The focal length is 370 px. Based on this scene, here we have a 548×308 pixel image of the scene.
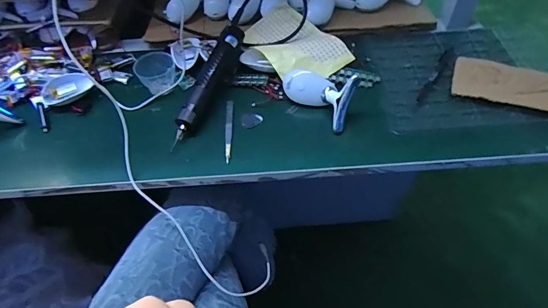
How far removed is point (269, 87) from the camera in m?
0.607

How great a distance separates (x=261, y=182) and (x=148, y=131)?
19.3 centimetres

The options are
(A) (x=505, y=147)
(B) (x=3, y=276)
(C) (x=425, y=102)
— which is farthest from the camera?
(B) (x=3, y=276)

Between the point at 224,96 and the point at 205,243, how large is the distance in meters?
0.234

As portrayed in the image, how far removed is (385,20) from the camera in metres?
0.692

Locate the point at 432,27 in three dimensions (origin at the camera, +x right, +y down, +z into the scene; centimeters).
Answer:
(29.0, -23.2, 67.8)

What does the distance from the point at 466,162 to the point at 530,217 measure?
1789 mm

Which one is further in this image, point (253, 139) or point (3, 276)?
point (3, 276)

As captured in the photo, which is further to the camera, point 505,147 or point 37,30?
point 37,30

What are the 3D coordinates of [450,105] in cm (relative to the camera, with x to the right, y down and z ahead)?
(27.2, -7.4, 56.9)

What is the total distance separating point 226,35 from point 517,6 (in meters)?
1.935

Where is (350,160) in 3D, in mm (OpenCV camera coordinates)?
(106, 9, 512)

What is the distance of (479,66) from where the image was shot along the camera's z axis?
0.596 meters

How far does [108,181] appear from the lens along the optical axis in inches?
20.11

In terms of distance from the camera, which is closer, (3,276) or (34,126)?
(34,126)

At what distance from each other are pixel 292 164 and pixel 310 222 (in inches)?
24.67

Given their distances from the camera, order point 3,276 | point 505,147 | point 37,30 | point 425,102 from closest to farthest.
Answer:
point 505,147, point 425,102, point 37,30, point 3,276

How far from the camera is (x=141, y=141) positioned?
55.0 centimetres

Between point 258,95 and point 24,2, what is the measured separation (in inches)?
16.82

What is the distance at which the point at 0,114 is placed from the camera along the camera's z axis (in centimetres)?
58.0

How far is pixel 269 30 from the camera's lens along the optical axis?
0.656m

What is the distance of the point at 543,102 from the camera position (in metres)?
0.540

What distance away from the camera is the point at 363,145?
52.9 cm
